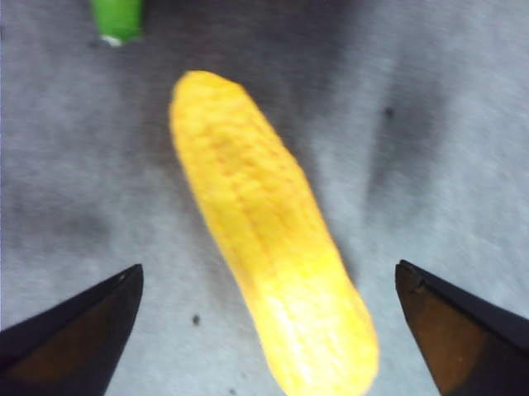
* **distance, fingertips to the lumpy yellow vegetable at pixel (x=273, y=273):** 1.1 centimeters
